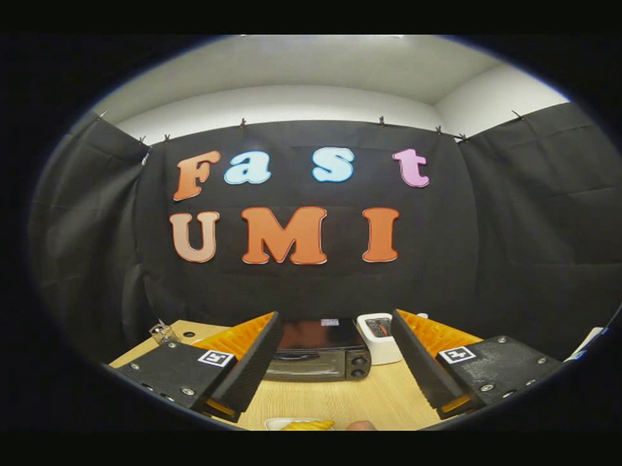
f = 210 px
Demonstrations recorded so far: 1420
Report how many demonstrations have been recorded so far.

So far, 1420 demonstrations have been recorded.

Compute the depth of the spot at pixel (x=351, y=374) in camera coordinates. Use a full sentence.

In this image, the depth of the spot at pixel (x=351, y=374) is roughly 415 millimetres.

Where along the depth axis is the closed toaster oven at (x=319, y=352), counting from the camera? Use a full sentence.

The distance from the camera to the closed toaster oven at (x=319, y=352) is 421 millimetres.

Let me know the depth of the spot at pixel (x=341, y=274). Use a full sentence.

The spot at pixel (x=341, y=274) is at a depth of 907 millimetres.

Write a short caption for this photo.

Robot gripper facing a lettered black backdrop

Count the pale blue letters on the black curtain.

There are two pale blue letters on the curtain.

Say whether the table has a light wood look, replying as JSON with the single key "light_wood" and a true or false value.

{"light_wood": true}

